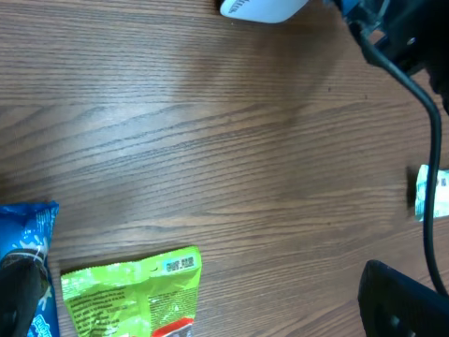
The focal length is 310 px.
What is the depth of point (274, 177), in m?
0.38
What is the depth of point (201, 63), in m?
0.33
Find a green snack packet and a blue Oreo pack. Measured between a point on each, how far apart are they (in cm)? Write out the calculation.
Green snack packet: pixel (130, 299), depth ≈ 30.2 cm
Blue Oreo pack: pixel (20, 223), depth ≈ 24.9 cm
Difference across the image ≈ 11.7 cm
Depth difference = 30.2 − 24.9 = 5.3 cm
Straight-line distance = √(difference across the image² + depth difference²) = √(11.7² + 5.3²) = 12.8 cm
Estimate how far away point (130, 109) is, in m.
0.31
